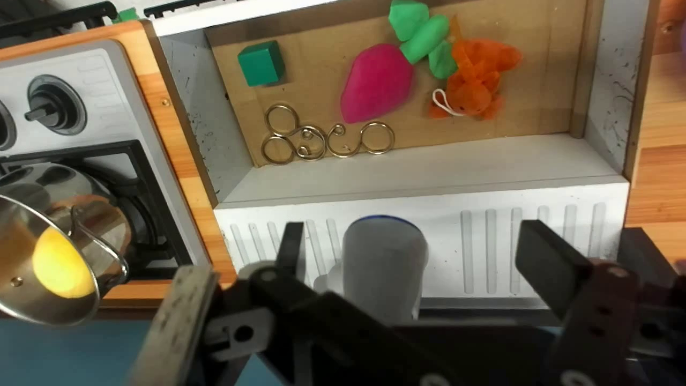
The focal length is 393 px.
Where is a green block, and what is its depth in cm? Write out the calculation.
Location: (262, 64)
Opposite edges: (255, 44), (267, 85)
Size in pixels = √((267 − 255)² + (85 − 44)²) = 43 px
Physical size ≈ 3.7 cm
Depth = focal length × physical size / size in pixels = 393 × 3.7 / 43 = 33.8 cm
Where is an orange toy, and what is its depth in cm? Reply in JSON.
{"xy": [477, 75], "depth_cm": 32.0}
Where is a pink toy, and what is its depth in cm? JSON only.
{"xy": [377, 82], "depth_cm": 33.6}
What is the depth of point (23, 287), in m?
0.336
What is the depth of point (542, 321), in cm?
31.4
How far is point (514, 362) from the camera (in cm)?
8.6
